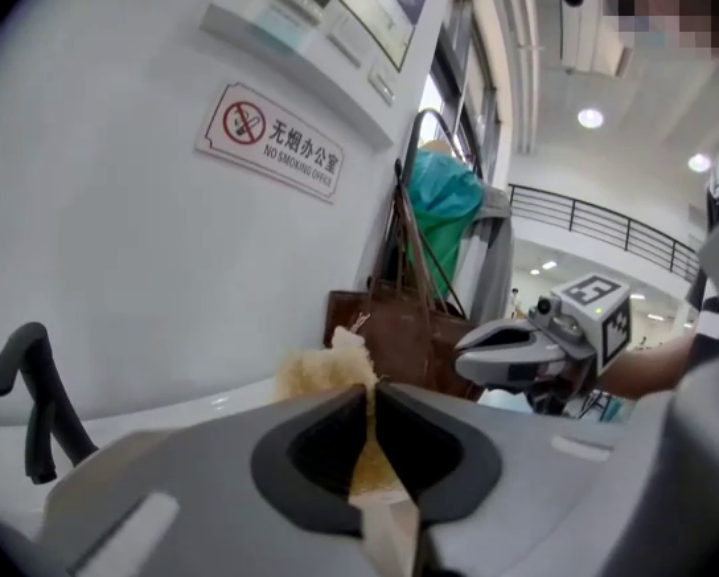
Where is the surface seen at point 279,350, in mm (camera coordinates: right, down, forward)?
(-167, 128, 391)

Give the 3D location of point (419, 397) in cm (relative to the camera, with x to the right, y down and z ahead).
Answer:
(2.9, 5.3, 8.7)

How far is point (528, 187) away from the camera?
128.20 inches

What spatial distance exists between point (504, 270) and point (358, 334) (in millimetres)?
447

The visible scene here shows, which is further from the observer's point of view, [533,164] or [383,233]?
[533,164]

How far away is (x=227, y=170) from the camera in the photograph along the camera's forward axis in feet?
0.737

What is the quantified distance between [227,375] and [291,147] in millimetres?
411

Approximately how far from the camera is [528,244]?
3.445 metres

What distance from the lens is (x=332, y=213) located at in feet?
1.284

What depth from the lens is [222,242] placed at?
0.255 m

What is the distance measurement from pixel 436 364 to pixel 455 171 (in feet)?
1.715

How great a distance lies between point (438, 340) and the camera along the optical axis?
34.2 cm

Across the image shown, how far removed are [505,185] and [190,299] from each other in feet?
14.683

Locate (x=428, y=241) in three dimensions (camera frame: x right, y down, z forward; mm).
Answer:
(205, -140, 561)

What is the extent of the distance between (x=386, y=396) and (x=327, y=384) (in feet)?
0.127

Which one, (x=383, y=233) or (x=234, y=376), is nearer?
(x=234, y=376)

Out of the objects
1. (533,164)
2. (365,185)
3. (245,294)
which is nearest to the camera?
(245,294)

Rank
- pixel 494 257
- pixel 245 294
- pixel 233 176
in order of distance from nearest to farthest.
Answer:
pixel 233 176 → pixel 245 294 → pixel 494 257

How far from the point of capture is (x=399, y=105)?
35.8 cm

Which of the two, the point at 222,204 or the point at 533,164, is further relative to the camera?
the point at 533,164

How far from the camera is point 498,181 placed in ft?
9.744

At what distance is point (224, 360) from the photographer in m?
0.301

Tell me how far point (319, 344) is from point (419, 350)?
243 mm
